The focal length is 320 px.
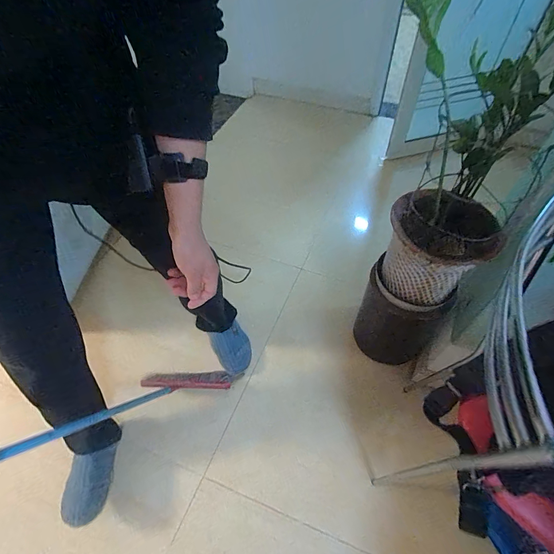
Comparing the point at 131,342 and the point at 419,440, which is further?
the point at 131,342

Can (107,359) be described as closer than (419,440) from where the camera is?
No

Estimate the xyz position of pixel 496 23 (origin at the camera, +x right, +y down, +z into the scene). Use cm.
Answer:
(84.5, -96.1, 125.9)

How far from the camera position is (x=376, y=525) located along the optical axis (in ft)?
2.541

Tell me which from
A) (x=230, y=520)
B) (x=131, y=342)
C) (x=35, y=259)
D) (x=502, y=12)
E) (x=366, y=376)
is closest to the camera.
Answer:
(x=35, y=259)

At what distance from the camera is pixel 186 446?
36.42 inches

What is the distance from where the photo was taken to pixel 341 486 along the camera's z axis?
2.750 ft

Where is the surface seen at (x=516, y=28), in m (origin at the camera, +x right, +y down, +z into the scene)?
(0.934, -0.957, 1.273)

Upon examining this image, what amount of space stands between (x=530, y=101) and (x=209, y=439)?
3.454 feet

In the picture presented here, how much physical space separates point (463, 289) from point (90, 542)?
1166 mm

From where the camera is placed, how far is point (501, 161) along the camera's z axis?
668 millimetres

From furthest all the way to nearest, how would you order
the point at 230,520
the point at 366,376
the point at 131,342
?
the point at 131,342 → the point at 366,376 → the point at 230,520

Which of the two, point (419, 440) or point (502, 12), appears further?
point (502, 12)

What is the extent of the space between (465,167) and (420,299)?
308 mm

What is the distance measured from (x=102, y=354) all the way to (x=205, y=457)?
47.7 cm

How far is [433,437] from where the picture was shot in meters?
0.866

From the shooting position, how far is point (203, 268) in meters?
0.492

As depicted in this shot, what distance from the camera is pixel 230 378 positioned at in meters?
1.018

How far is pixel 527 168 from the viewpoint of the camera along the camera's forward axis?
23.88 inches

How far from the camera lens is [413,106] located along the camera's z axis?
142.4 centimetres

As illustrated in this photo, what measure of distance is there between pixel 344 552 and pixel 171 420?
0.593 meters

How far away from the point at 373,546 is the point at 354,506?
94mm

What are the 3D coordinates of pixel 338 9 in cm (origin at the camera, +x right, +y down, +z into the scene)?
(30.7, -129.3, 165.6)
